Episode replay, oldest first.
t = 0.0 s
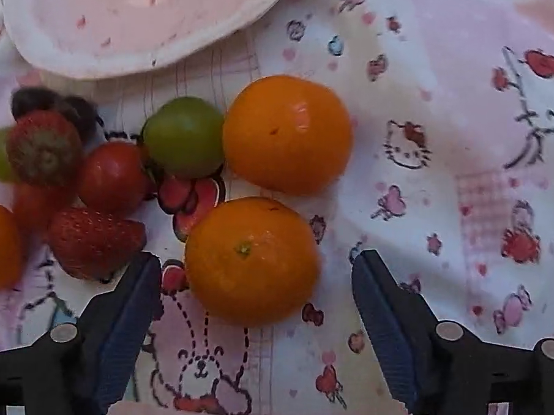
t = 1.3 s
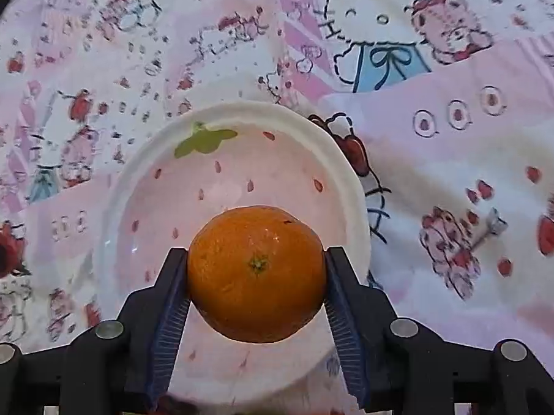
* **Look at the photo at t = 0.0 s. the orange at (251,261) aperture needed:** 0.042 m.
